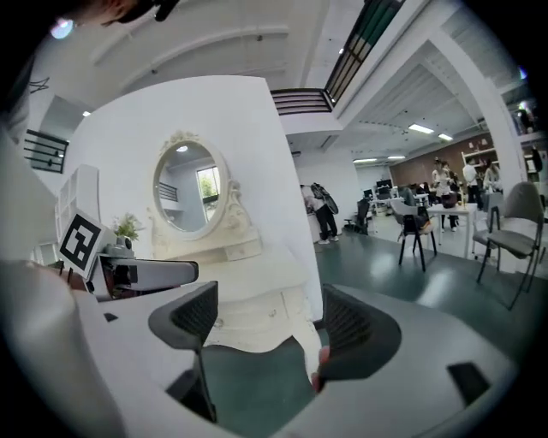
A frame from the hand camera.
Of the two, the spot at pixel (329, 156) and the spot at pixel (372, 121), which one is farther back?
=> The farther one is the spot at pixel (329, 156).
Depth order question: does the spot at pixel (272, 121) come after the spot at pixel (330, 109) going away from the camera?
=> no
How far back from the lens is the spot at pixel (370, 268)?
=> Somewhere near 4.3 feet.
